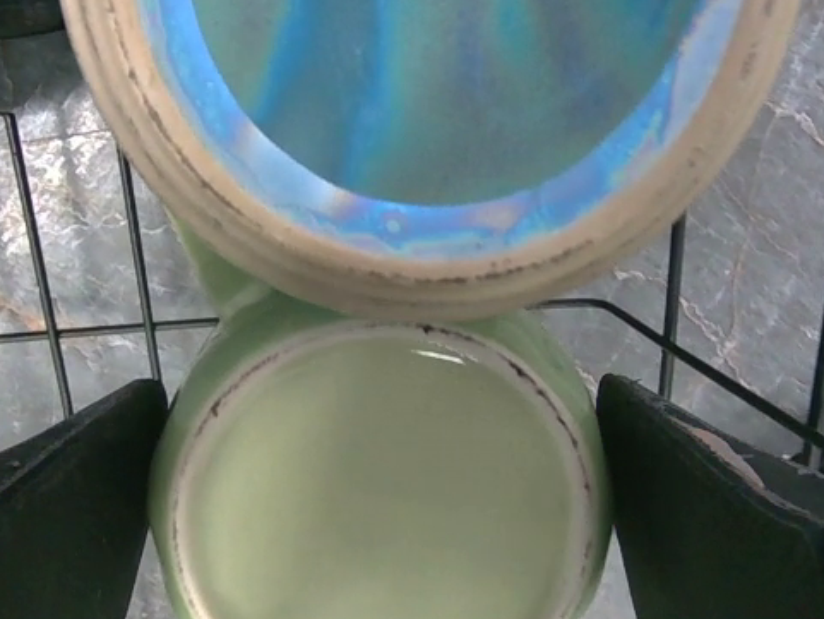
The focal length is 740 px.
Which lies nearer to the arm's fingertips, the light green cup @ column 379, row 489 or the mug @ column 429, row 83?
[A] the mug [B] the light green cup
[B] the light green cup
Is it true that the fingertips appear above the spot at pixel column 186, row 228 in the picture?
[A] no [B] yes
[A] no
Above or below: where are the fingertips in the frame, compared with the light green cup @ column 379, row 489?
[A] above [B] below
[A] above
